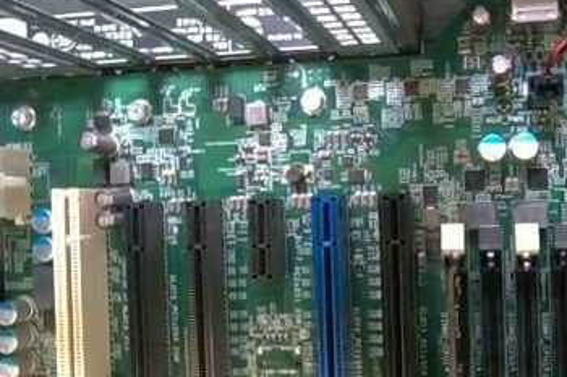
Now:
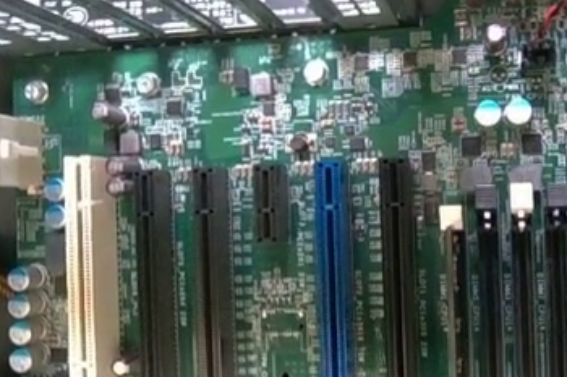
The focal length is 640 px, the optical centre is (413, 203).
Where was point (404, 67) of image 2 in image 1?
[404, 96]
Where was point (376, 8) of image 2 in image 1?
[376, 39]
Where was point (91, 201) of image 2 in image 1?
[80, 235]
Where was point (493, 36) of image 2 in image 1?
[498, 68]
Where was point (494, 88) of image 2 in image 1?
[499, 119]
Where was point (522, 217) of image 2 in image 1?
[527, 258]
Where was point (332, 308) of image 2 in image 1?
[330, 344]
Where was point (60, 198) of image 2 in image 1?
[48, 230]
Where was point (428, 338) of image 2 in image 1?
out of view
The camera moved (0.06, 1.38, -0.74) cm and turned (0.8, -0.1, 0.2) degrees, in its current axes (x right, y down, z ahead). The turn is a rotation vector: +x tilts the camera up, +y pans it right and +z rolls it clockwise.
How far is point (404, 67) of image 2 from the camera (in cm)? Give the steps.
Match in image 1: (404, 96)
Lens distortion: small
Without the rotation = (404, 96) rotated by (-0.8, 0.1, -0.2) degrees = (405, 105)
Parallax in y = 105 − 67 = 38 px
Pixels from centre = 105 − 203 = -98 px
Depth = (focal length × move down − pixels from centre × move ahead) / parallax = (640 × 1.38 − (-98) × (-0.74)) / 38 = (883.2 − 72.52) / 38 = 810.68 / 38 = 21.3 cm
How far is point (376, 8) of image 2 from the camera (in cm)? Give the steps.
Match in image 1: (376, 39)
Lens distortion: small
Without the rotation = (376, 39) rotated by (-0.8, 0.1, -0.2) degrees = (377, 49)
Parallax in y = 49 − 8 = 41 px
Pixels from centre = 49 − 203 = -154 px
Depth = (focal length × move down − pixels from centre × move ahead) / parallax = (640 × 1.38 − (-154) × (-0.74)) / 41 = (883.2 − 113.96) / 41 = 769.24 / 41 = 18.8 cm
